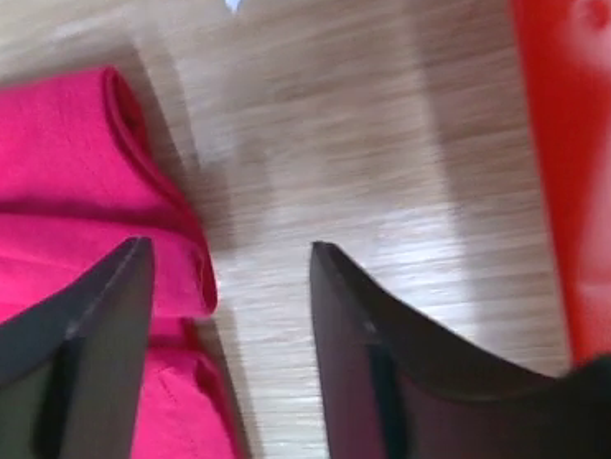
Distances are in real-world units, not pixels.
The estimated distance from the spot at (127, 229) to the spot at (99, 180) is 1.6 centimetres.
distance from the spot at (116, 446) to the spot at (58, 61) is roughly 11.1 centimetres
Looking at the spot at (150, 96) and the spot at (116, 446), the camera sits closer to the spot at (116, 446).
